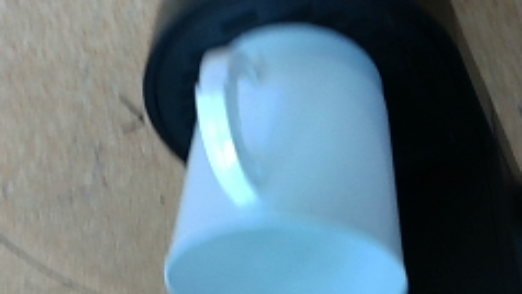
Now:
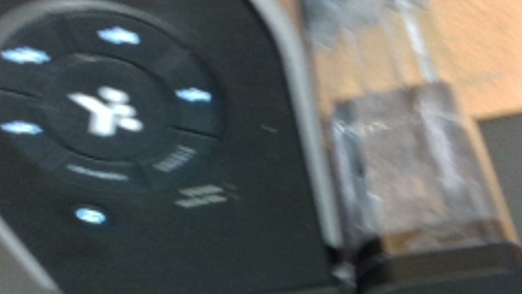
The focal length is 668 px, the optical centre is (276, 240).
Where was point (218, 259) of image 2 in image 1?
out of view
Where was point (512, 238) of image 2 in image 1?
out of view
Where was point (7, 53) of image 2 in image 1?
out of view
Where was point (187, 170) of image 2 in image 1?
out of view
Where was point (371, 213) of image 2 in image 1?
out of view
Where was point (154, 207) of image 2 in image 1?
out of view
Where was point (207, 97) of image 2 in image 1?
out of view
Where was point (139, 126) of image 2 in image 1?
out of view
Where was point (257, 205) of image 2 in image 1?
out of view
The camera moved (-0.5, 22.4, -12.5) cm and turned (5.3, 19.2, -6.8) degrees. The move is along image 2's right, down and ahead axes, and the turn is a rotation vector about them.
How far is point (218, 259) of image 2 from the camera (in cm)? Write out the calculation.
Same point in image 1: out of view, so can't triangulate
Depth by eye ≈ 25.7 cm
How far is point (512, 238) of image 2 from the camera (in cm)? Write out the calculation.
Same point in image 1: out of view, so can't triangulate
Depth by eye ≈ 29.3 cm
